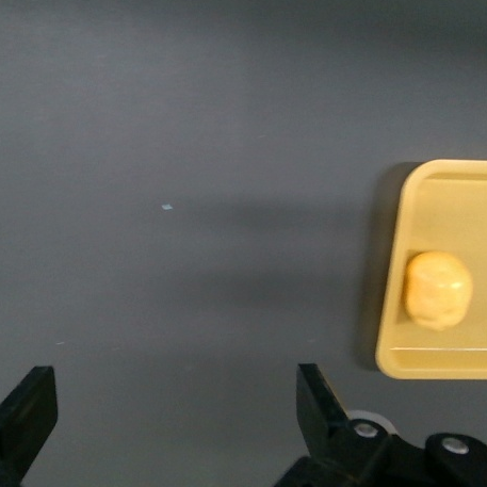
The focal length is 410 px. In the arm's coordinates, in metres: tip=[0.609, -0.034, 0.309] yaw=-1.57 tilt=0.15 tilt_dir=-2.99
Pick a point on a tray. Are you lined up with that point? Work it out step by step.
Tray: at (473, 210)
Spot straight below the gripper: (187, 228)
Gap right in the picture ~ 0.327 m
Gap up in the picture ~ 0.012 m
Picture right, in the arm's axes = (cos(yaw), sin(yaw)) = (cos(-1.57), sin(-1.57)) = (0.001, -1.000)
Picture up, in the arm's axes = (-sin(yaw), cos(yaw)) = (1.000, 0.001)
Move = gap right * picture right + gap up * picture up = 0.327 * (0.001, -1.000) + 0.012 * (1.000, 0.001) = (0.012, -0.327) m
New position = tip + move = (0.609, -0.034) + (0.012, -0.327) = (0.621, -0.361) m
Distance to move = sqrt(0.012**2 + (-0.327)**2) = 0.327 m
Lined up (within 0.02 m)? 0.327 >= 0.02, so no
